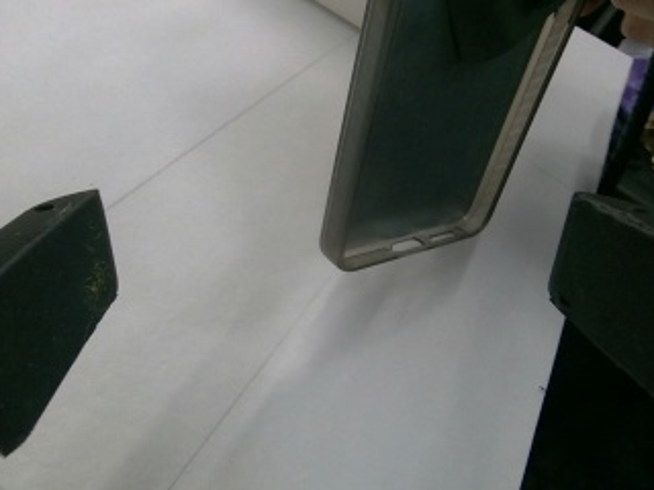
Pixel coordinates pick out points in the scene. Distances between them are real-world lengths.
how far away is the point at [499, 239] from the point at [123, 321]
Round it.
Around 0.20 m.
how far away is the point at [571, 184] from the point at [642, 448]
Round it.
Around 0.16 m.
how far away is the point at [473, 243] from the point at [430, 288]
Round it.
Around 0.04 m.
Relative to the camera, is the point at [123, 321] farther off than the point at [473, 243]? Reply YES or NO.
NO
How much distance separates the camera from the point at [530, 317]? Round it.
0.23 m.
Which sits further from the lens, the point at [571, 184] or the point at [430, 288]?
The farther one is the point at [571, 184].
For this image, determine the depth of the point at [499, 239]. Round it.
That's 0.25 m.
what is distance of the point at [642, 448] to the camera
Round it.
Around 0.21 m.
